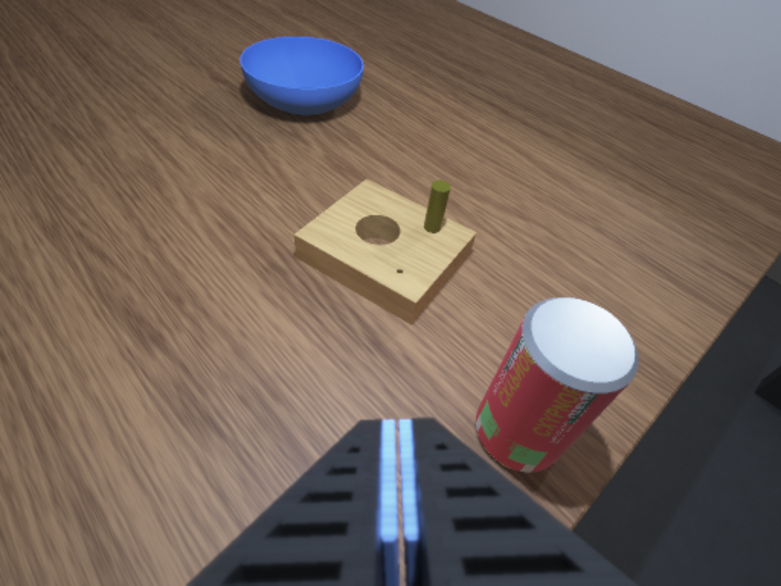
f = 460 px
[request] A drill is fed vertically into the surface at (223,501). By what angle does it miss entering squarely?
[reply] about 0 deg
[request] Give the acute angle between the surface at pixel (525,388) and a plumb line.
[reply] about 0 deg
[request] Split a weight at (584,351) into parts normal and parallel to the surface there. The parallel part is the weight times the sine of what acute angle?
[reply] about 0 deg
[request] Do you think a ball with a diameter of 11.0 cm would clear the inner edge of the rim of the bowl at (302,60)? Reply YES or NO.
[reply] YES
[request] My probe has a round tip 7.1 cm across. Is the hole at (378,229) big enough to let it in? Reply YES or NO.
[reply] NO
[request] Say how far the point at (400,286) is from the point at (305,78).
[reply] about 43.4 cm
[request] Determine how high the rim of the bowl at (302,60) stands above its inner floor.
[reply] about 5.3 cm
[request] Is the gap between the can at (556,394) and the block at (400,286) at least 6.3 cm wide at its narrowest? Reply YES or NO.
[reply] YES
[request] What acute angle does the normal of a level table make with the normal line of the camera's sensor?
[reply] about 41 deg
